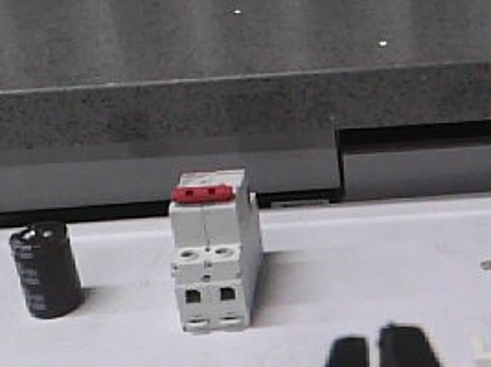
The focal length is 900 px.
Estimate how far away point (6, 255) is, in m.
0.568
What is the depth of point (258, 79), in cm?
54.9
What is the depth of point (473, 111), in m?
0.558
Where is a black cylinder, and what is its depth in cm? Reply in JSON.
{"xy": [45, 272], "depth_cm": 48.7}
